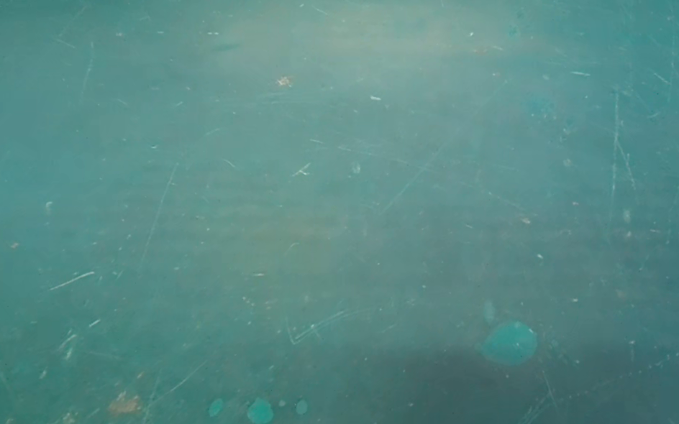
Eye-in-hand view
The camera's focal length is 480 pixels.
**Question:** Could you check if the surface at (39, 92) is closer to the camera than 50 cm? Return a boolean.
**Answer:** true

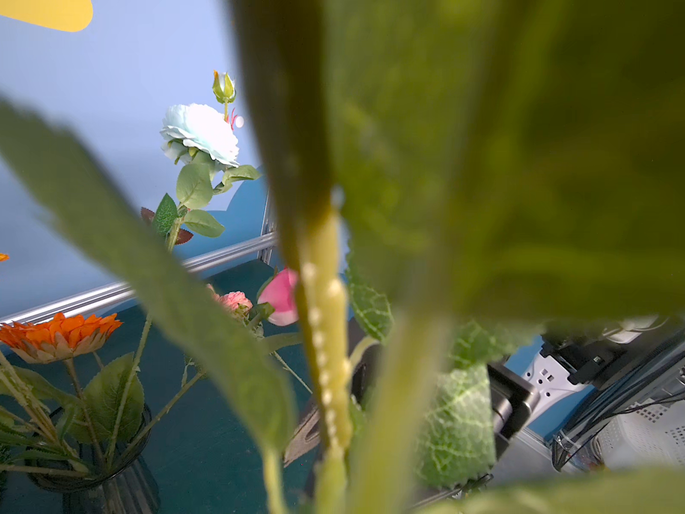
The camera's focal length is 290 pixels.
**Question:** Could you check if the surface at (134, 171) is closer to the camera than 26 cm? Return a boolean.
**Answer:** false

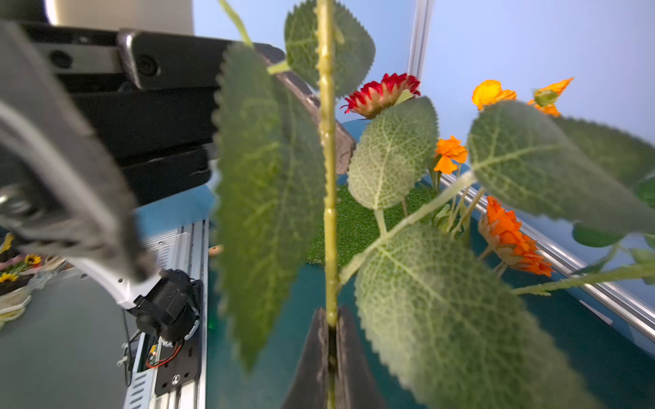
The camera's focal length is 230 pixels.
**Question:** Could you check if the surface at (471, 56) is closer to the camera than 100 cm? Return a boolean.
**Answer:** true

